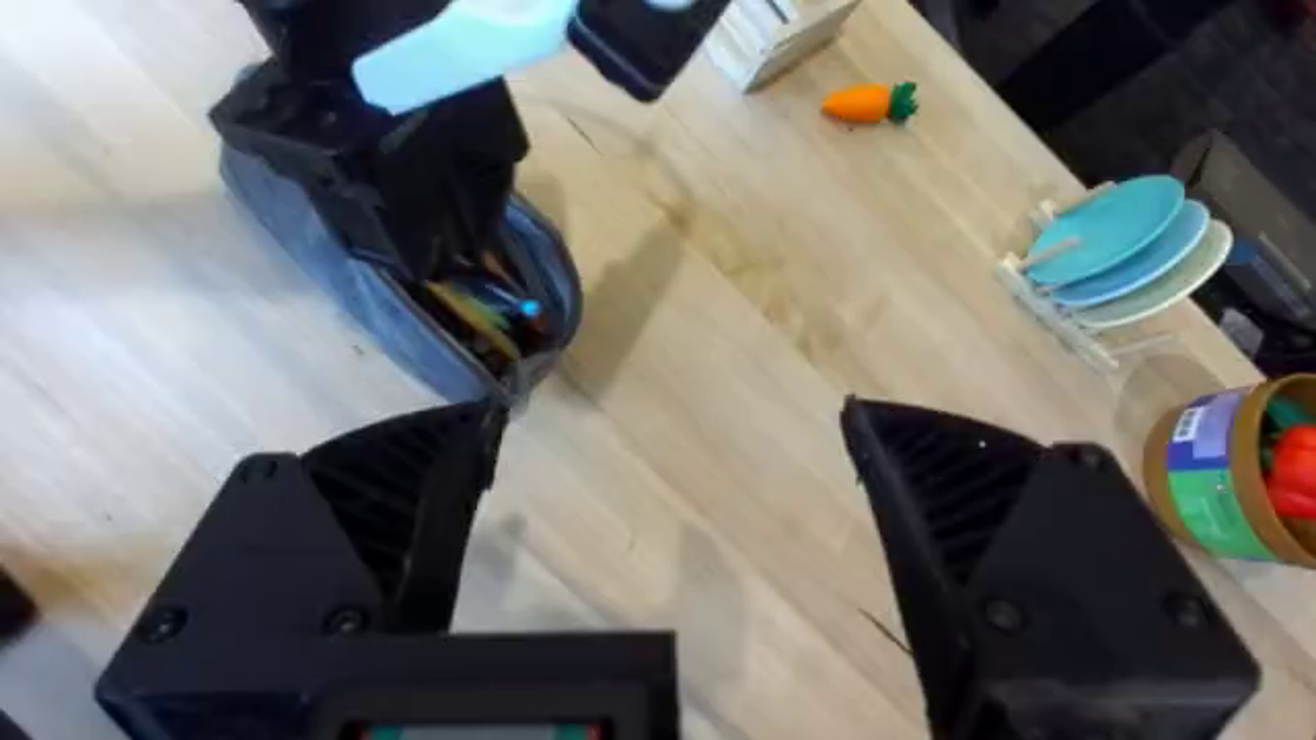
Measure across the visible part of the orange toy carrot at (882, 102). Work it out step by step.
Real span ≈ 7.6 cm
Edges: (823, 102), (916, 102)
Span in pixels = 916 − 823 = 93 px
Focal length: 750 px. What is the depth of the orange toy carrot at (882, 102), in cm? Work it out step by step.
Distance from the camera = focal length × real span ÷ span in pixels = 750 × 7.6 ÷ 93 = 61.3 cm
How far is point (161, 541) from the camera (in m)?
0.400
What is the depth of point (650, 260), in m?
0.521
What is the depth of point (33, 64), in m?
0.435
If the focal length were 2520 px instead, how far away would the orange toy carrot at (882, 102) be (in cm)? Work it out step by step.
Distance from the camera = focal length × real span ÷ span in pixels = 2520 × 7.6 ÷ 93 = 205.9 cm
